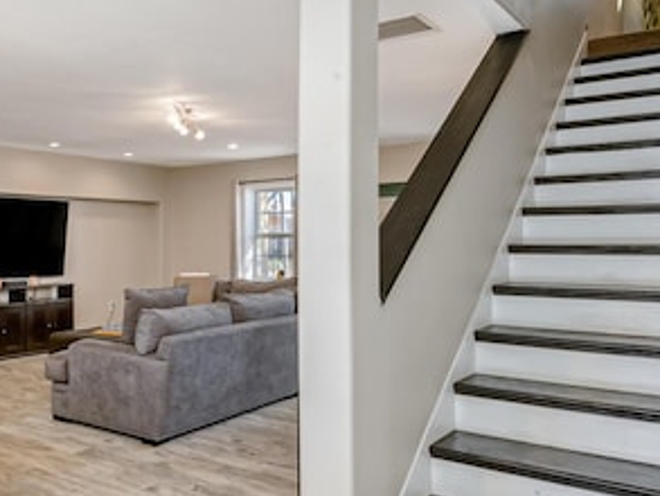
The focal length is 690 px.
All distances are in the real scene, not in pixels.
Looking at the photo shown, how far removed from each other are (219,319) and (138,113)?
2.03 metres

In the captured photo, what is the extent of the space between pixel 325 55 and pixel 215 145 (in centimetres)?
600

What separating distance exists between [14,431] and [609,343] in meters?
3.72

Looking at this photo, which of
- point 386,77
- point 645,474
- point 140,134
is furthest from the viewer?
point 140,134

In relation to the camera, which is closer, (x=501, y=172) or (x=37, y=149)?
(x=501, y=172)

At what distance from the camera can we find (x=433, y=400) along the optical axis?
2.67 m

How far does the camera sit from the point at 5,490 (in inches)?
134

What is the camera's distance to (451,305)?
9.36 ft

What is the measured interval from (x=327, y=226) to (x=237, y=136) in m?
5.46

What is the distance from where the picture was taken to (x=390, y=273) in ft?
7.62

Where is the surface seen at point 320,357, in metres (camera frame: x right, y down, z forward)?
(-0.04, 0.33, 2.10)

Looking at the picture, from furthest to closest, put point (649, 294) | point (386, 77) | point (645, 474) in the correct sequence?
point (386, 77)
point (649, 294)
point (645, 474)

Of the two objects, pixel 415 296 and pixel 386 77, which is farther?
pixel 386 77

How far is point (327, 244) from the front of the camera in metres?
2.08

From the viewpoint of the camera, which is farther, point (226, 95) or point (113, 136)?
point (113, 136)

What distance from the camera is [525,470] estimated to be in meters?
2.44

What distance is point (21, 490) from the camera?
11.2 feet

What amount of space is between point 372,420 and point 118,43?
2.66 m

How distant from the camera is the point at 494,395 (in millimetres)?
2731

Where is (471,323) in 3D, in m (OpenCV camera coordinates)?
(0.55, 0.31, 3.05)

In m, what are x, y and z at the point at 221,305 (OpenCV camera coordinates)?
(-0.85, 0.44, 5.25)

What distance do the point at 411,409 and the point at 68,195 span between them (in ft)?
22.4

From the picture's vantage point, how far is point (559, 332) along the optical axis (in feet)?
10.2
